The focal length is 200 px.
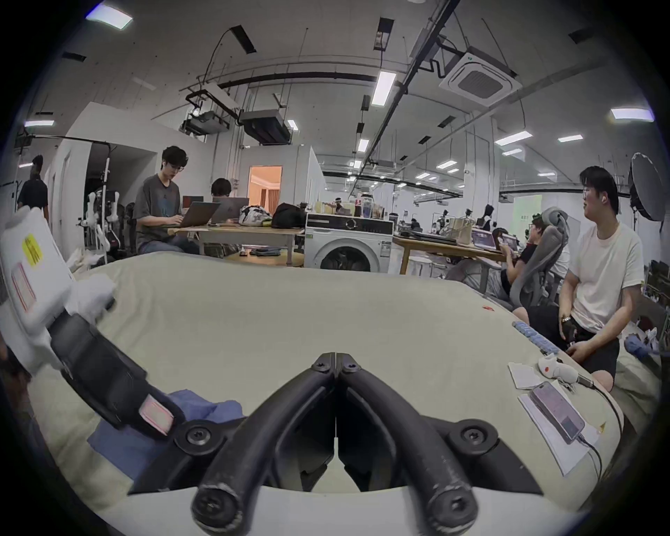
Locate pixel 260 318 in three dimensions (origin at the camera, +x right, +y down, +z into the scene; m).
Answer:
(-0.186, 0.127, 0.465)

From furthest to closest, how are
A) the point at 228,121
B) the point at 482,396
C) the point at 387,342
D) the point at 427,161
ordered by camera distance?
the point at 427,161, the point at 228,121, the point at 387,342, the point at 482,396

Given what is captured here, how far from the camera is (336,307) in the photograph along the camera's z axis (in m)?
0.582

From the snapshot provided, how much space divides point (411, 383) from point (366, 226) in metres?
1.087

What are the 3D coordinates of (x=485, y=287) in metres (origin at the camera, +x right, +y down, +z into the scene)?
(0.967, 0.123, 1.037)

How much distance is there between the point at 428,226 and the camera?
7200mm

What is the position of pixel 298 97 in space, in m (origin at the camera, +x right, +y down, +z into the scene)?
(-1.222, -5.748, 4.977)

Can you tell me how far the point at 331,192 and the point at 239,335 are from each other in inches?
319.56

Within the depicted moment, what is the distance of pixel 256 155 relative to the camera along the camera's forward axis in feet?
17.836

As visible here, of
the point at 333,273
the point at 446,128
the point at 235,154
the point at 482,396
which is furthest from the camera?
the point at 446,128

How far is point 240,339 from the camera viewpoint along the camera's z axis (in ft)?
1.217

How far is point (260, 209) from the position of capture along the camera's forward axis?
1282mm

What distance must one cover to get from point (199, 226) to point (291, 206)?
73.5 cm

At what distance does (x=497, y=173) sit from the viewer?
454.5 cm

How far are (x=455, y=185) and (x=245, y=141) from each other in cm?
816.7

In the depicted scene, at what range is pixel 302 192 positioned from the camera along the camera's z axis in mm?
5899

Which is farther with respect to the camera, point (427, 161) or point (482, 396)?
point (427, 161)

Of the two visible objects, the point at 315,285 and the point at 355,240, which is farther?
the point at 355,240

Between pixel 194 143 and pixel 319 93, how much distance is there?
421.1cm

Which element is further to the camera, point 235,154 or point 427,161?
point 427,161

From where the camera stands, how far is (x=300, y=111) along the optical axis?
5924 mm

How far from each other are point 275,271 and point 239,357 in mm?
622

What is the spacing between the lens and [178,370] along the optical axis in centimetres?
24.0
